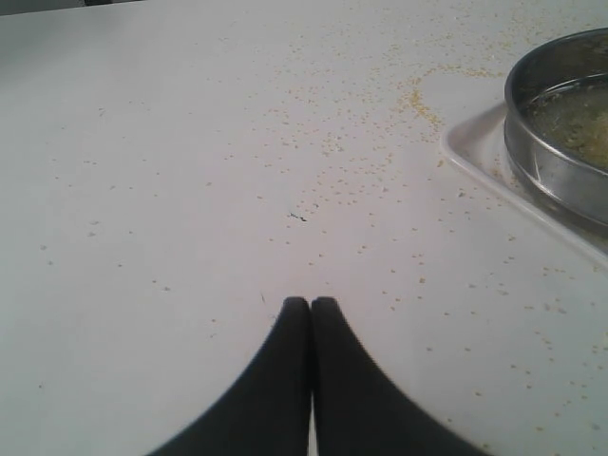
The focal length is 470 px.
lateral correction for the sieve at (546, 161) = Right.
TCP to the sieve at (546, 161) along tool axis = 0.17 m.
